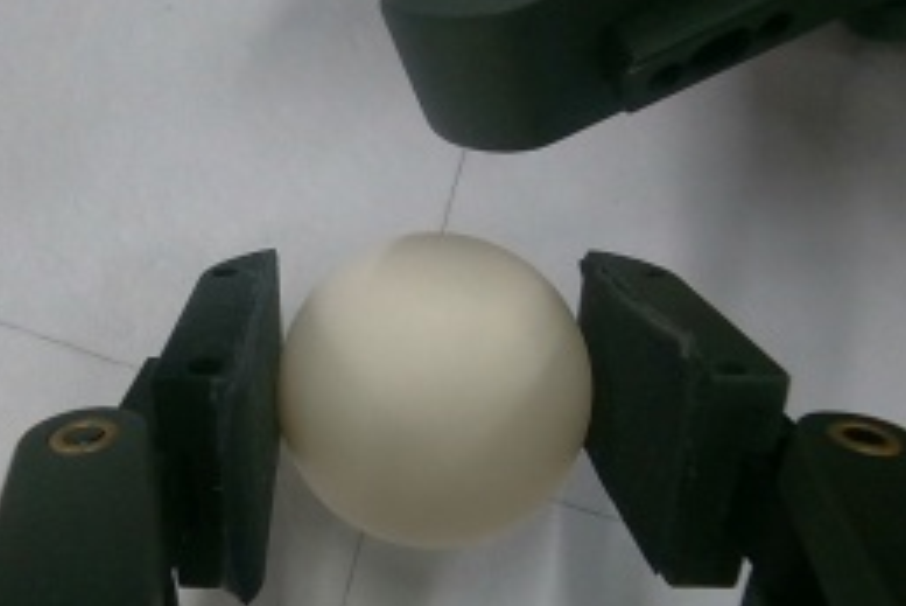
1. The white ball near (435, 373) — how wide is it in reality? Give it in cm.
The width across the white ball near (435, 373) works out to 3.5 centimeters.
